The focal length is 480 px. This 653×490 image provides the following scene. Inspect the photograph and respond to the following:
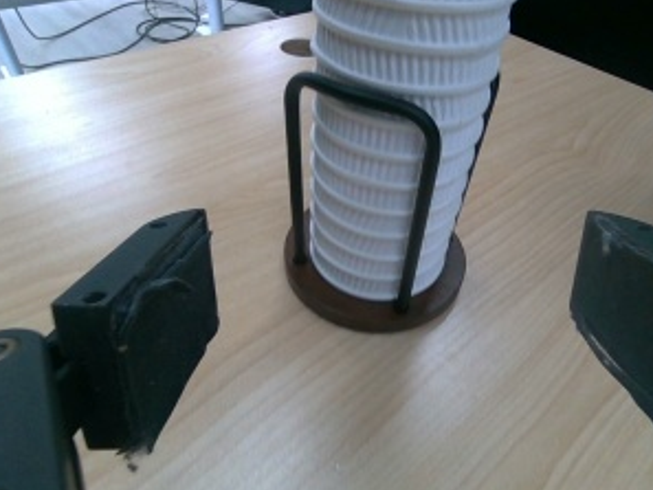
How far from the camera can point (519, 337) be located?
0.841 ft

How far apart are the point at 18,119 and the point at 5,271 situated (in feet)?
0.57

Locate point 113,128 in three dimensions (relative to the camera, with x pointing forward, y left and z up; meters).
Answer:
(0.390, 0.168, 0.093)

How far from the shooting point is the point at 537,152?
15.64 inches

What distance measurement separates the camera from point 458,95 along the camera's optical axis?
0.588 feet

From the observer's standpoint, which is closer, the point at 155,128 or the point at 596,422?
the point at 596,422

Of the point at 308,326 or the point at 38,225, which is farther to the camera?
the point at 38,225

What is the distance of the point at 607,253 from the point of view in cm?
8.8

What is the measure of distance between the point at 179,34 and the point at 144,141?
1922mm

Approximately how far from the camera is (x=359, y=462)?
0.21 m

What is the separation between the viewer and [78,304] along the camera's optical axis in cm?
7.1

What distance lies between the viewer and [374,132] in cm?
19.1

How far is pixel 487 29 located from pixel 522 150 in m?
0.26

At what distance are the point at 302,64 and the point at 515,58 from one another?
25.6cm

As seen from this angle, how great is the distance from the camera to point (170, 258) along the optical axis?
0.09 meters

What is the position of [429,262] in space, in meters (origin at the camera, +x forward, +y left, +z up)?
(0.248, -0.055, -0.009)

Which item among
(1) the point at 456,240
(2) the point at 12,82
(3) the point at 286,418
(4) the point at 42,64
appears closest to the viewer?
(3) the point at 286,418

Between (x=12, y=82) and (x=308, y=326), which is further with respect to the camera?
(x=12, y=82)

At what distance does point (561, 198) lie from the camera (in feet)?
1.15

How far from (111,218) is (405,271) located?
197 mm

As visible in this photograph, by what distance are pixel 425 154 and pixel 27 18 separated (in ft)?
8.14

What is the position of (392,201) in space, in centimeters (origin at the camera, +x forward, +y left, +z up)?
(21.1, -3.0, 2.0)

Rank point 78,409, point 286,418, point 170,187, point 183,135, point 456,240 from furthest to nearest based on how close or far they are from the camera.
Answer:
point 183,135 > point 170,187 > point 456,240 > point 286,418 > point 78,409
